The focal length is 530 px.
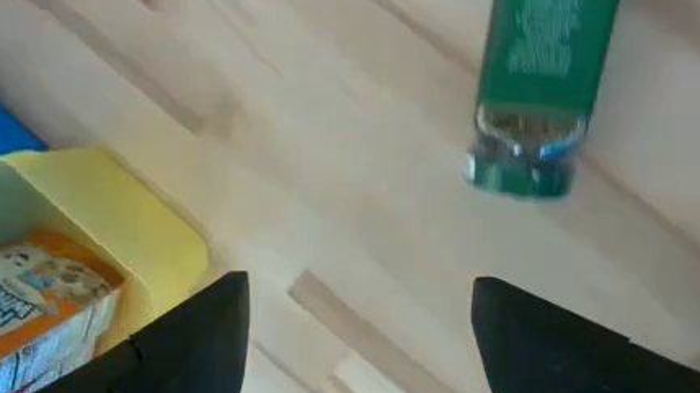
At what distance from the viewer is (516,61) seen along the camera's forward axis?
201 mm

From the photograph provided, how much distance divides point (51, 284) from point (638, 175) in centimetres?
32.4

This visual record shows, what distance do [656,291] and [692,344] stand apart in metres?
0.03

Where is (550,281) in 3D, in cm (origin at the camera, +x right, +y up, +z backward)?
(9.9, -4.2, -26.7)

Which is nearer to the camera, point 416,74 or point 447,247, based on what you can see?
point 416,74

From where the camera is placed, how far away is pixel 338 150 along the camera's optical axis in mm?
278

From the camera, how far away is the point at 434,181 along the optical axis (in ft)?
0.88

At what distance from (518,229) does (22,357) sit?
0.27 metres

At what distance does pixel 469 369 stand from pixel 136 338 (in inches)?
9.98

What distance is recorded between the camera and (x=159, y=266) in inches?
10.72

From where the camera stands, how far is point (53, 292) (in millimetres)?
305

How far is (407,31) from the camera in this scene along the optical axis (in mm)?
249

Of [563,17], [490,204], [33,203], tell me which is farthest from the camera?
[33,203]

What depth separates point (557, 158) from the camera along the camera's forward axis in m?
0.21

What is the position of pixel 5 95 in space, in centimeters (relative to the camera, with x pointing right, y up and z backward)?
(-22.7, 6.7, -33.2)

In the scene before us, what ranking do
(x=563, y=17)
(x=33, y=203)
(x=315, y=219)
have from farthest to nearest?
(x=33, y=203)
(x=315, y=219)
(x=563, y=17)

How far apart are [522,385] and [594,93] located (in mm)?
143

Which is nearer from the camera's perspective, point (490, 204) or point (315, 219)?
point (490, 204)

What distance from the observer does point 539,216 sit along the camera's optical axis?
25.9cm

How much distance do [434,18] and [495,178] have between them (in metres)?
0.08

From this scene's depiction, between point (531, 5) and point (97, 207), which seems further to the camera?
point (97, 207)

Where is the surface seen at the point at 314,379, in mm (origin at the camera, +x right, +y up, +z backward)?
(-23, -115, -329)

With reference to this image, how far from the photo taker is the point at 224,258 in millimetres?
320
